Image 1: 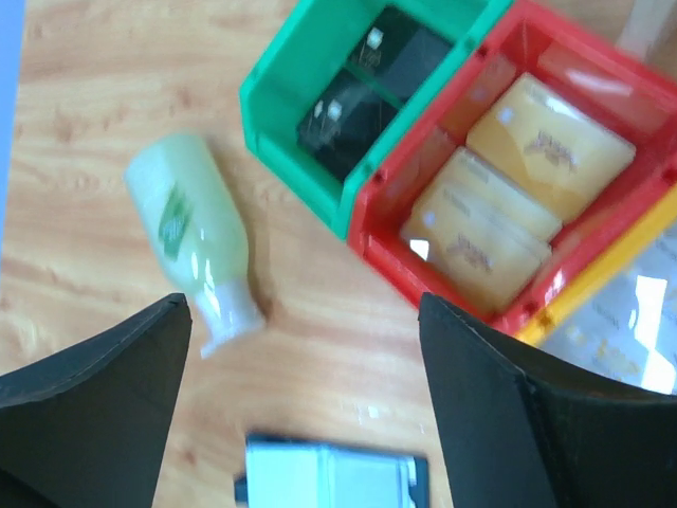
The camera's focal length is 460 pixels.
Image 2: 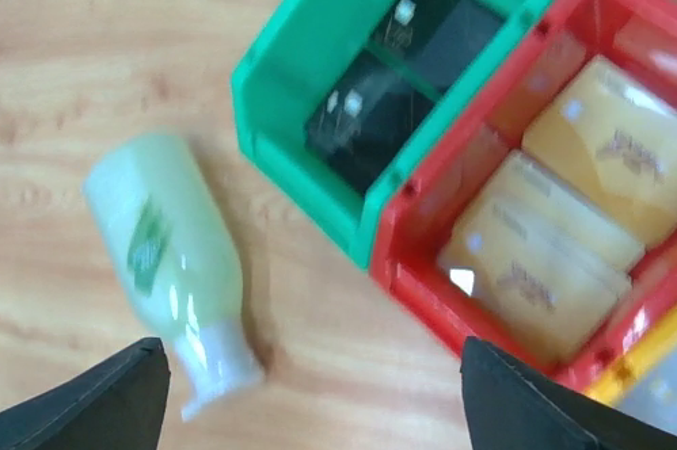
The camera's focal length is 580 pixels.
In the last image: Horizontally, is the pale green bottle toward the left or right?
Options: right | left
left
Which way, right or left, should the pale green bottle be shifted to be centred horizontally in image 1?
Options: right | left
right
